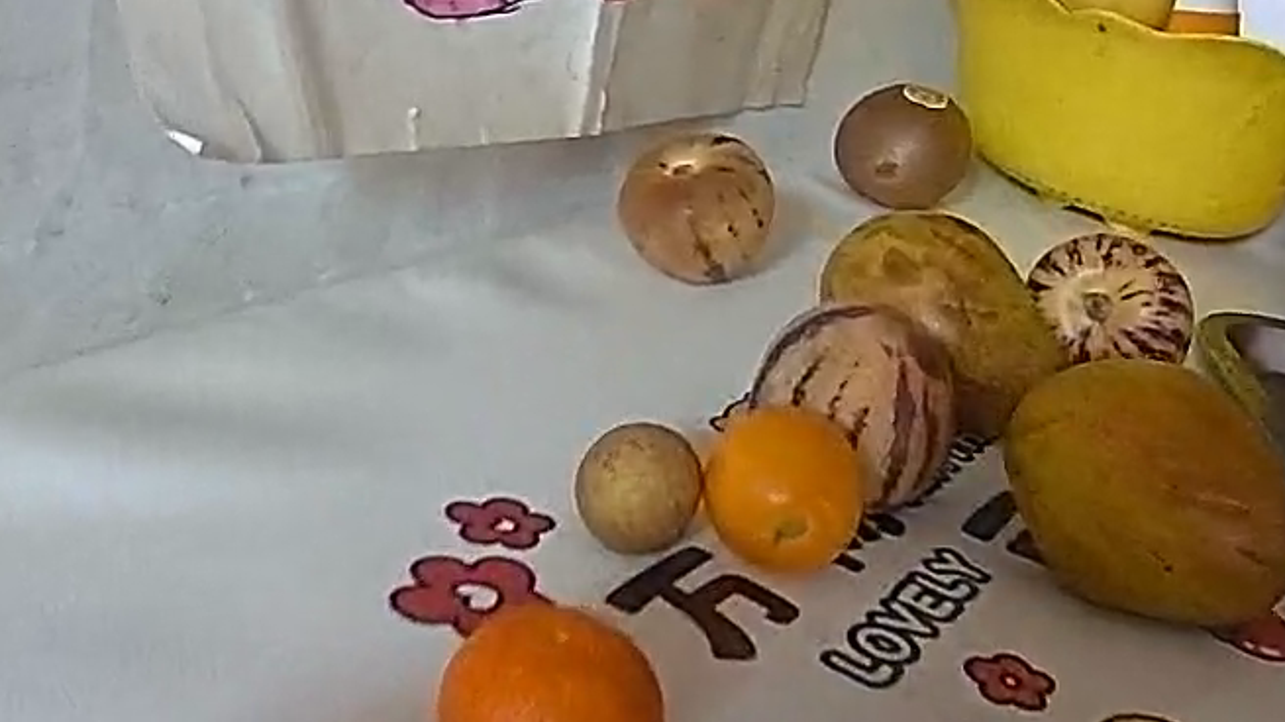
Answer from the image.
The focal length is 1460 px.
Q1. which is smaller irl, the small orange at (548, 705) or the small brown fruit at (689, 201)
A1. small orange

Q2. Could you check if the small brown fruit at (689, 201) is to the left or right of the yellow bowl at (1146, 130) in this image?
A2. left

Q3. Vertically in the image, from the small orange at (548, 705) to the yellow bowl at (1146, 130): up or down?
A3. up

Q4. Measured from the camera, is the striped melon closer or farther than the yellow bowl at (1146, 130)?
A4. closer

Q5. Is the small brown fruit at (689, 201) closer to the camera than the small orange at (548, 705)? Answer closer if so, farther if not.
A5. farther

